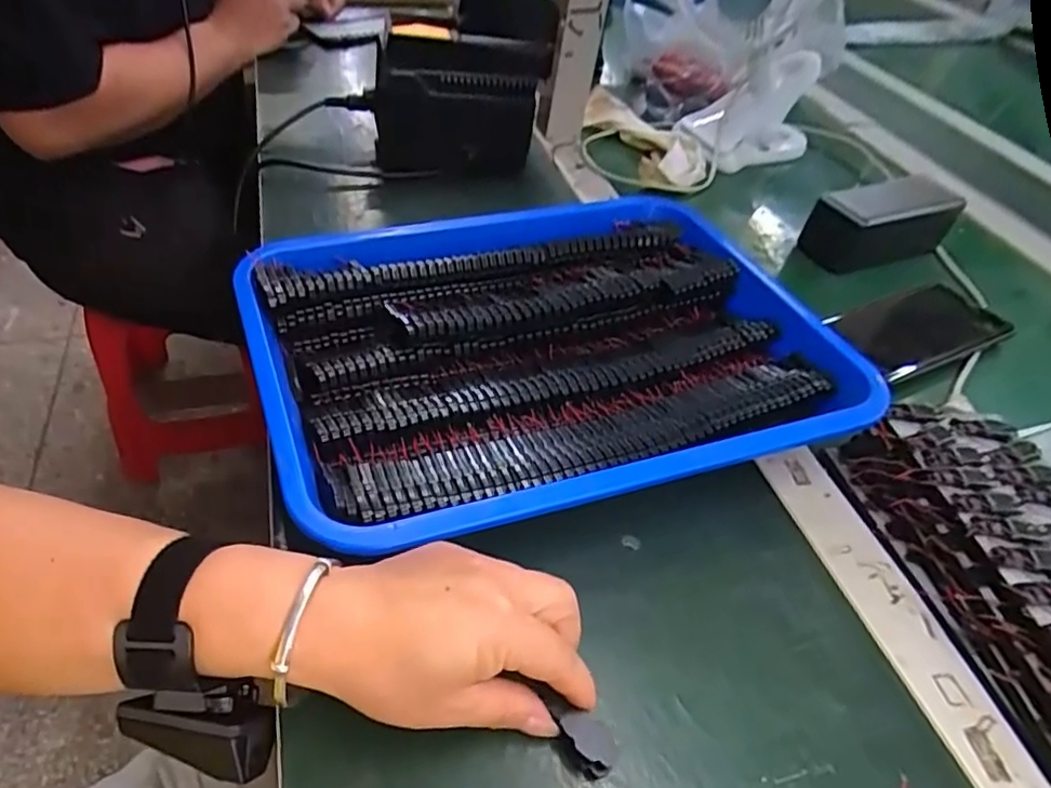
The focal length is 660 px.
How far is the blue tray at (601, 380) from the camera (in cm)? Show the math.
Opposite edges: (280, 499), (877, 367)
True span ~ 39.8 cm
Apparent span = sqrt((877 - 280)**2 + (499 - 367)**2) = 611 px
Depth = focal length * true span / apparent span = 660 * 39.8 / 611 = 43.0 cm
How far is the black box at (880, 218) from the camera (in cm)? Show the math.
Opposite edges: (796, 243), (964, 203)
True span ~ 15.2 cm
Apparent span = sqrt((964 - 796)**2 + (243 - 203)**2) = 173 px
Depth = focal length * true span / apparent span = 660 * 15.2 / 173 = 58.0 cm
